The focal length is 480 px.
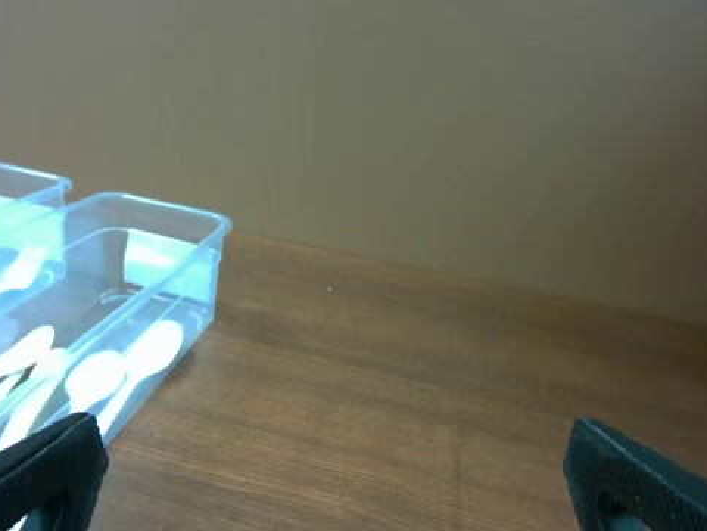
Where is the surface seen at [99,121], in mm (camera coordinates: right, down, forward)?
(-327, -185, 598)

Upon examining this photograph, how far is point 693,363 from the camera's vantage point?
1.747 ft

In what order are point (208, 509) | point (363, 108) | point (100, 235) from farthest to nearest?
point (363, 108)
point (100, 235)
point (208, 509)

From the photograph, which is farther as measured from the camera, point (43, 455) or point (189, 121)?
point (189, 121)

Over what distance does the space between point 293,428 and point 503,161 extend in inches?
15.43

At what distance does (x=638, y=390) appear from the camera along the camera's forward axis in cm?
46.7

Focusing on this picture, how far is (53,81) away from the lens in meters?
0.582

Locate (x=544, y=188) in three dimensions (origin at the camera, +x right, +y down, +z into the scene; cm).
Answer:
(22.6, -9.2, 57.4)

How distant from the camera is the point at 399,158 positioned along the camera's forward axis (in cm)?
57.7

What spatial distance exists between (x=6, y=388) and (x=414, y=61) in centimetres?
48.3

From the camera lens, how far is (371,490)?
1.018ft

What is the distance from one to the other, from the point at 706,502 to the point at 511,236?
0.565 m

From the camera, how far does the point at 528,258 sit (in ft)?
2.015

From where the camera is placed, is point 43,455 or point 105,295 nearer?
point 43,455

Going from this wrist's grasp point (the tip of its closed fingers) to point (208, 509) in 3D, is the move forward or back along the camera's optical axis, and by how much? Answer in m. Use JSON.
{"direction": "forward", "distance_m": 0.181}

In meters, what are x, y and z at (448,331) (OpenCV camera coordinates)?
(0.099, 0.068, 0.504)

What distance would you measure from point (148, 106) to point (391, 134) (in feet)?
0.997

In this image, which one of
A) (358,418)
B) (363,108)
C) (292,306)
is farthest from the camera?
(363,108)

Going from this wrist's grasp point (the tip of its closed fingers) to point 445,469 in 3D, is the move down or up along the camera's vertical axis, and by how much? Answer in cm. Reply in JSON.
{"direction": "down", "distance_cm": 10.8}

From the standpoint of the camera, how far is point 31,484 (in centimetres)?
7.1

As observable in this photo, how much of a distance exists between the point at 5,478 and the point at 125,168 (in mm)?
632

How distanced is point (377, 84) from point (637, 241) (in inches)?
14.36

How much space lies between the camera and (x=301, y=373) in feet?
1.323

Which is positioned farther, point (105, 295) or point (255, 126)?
point (255, 126)

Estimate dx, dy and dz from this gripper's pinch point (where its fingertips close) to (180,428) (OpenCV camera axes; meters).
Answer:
(-0.116, 0.078, 0.231)

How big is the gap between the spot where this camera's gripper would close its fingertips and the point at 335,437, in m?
0.266

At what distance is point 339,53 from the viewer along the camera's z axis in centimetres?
53.3
